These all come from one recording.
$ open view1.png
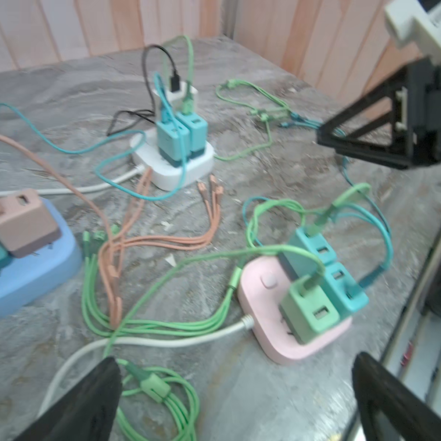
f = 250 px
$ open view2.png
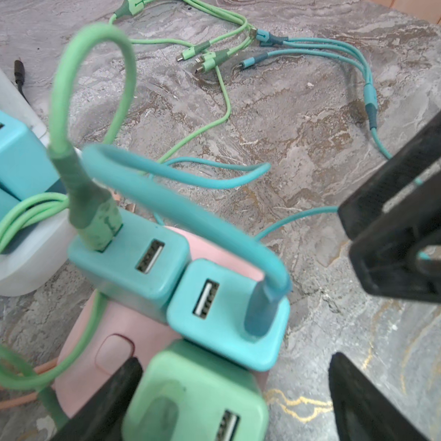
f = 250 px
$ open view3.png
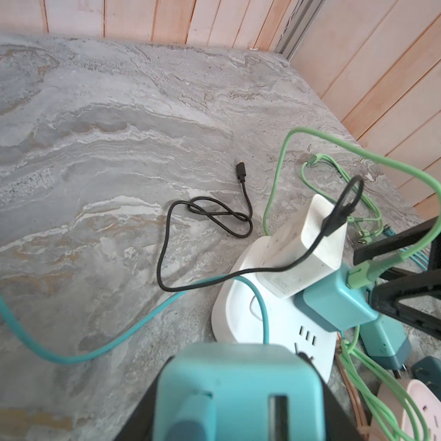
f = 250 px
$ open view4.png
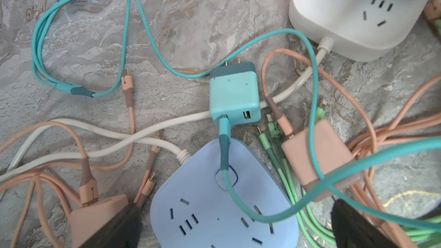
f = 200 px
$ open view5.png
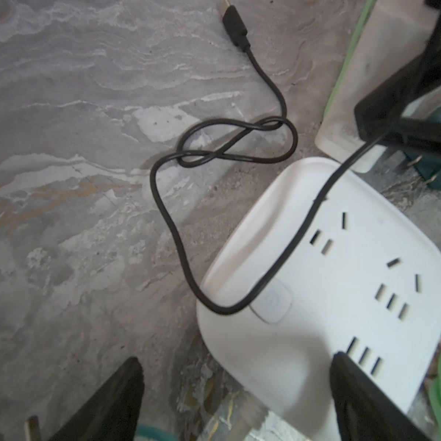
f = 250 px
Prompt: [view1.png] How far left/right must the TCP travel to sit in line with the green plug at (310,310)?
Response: Right by 5.9 cm.

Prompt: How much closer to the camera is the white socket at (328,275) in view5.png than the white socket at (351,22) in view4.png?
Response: 5.4 cm.

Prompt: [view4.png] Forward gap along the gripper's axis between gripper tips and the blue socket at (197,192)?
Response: About 4.5 cm.

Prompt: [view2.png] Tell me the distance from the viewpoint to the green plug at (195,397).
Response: About 7.2 cm.

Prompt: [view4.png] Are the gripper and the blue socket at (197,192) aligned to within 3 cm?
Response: No.

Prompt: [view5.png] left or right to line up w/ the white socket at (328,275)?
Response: Right.

